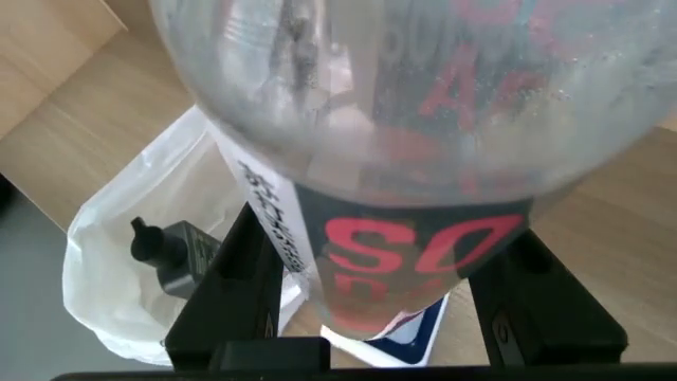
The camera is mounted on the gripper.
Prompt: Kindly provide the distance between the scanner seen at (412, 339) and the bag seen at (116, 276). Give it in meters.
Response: Around 0.302 meters

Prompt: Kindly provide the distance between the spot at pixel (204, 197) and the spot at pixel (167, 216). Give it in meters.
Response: Around 0.048 meters

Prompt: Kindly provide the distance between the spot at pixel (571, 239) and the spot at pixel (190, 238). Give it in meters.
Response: Around 0.374 meters

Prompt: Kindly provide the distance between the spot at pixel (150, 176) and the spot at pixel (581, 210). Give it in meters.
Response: Around 0.461 meters

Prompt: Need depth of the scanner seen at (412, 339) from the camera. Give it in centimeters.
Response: Around 27.6 centimeters

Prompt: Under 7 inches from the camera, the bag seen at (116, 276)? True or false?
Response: False

